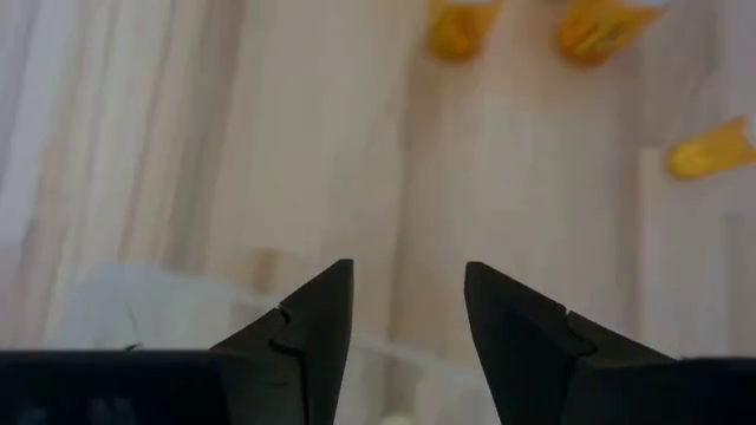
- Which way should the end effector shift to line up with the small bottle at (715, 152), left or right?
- Pretty sure it's right.
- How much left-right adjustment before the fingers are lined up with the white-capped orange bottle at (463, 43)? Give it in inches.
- 1.5 in to the right, more or less.
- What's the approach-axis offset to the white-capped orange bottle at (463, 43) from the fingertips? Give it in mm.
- Roughly 152 mm ahead of the tips.
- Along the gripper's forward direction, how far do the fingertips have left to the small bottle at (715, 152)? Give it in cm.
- I'd say 9.8 cm.
